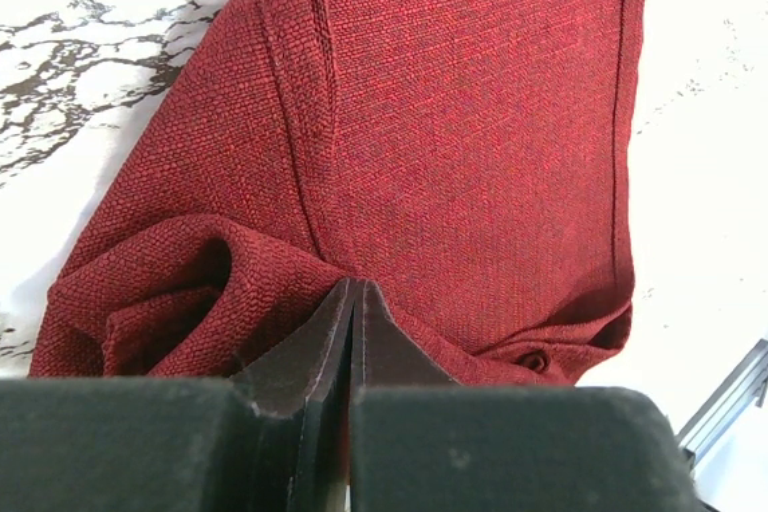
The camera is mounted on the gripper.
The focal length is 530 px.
1. Determine the left-right offset of the cloth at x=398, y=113 from the fingertips. Tell me briefly.
Close to 1.2 cm right.
2. how far do I still have to push forward to be even with the cloth
Tell me briefly.
The cloth: 4.0 cm.
